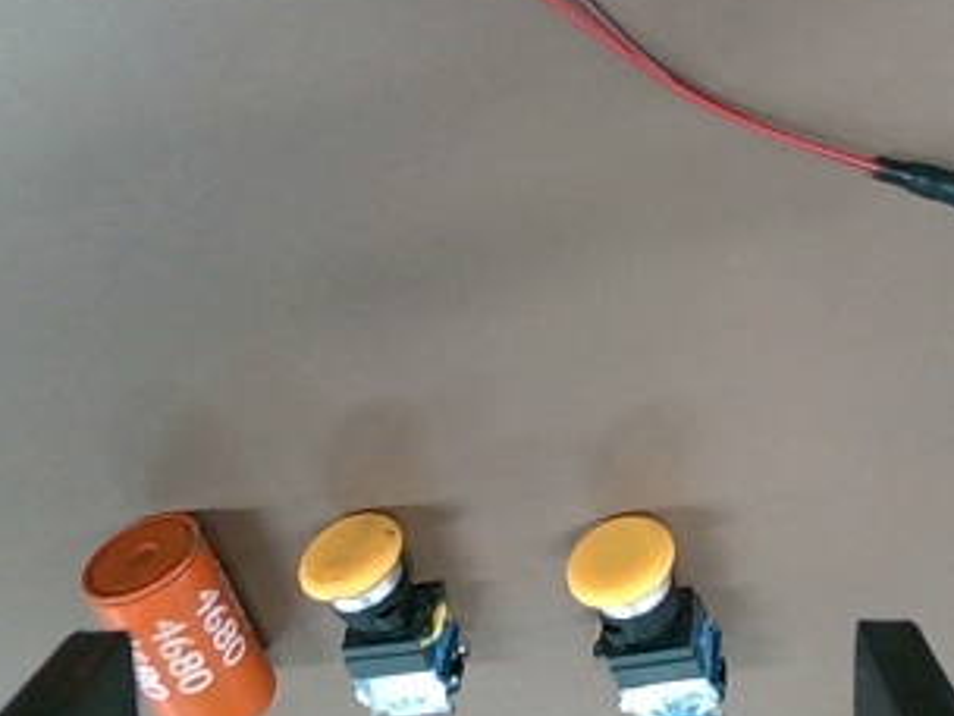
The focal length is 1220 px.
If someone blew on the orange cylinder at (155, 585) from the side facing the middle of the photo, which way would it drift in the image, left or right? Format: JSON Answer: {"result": "left"}
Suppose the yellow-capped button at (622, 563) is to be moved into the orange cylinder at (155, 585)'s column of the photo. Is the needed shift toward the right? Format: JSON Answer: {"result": "no"}
